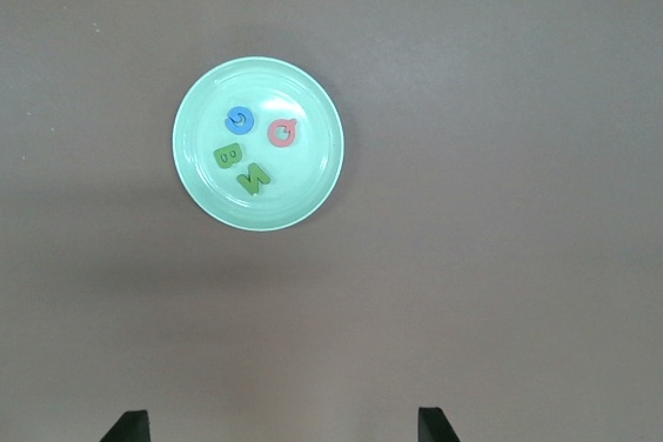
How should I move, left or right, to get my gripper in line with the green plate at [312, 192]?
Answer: From what I can see, right.
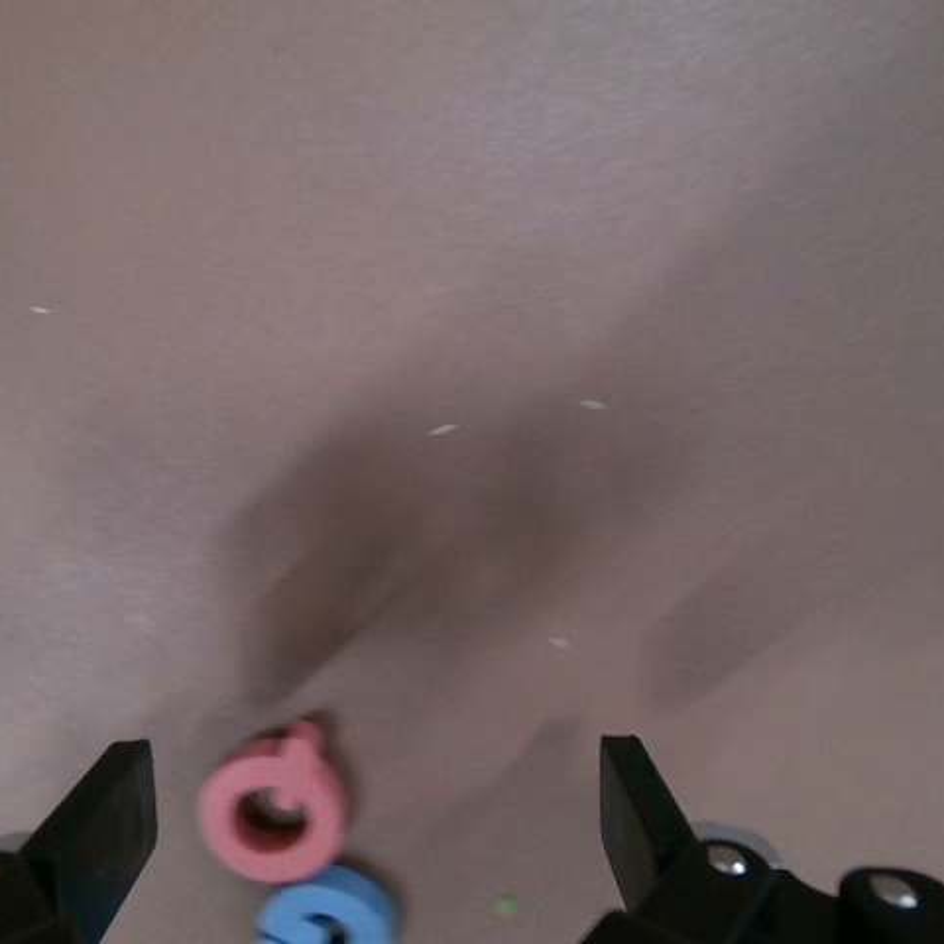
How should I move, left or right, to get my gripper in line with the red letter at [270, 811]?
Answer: From what I can see, left.
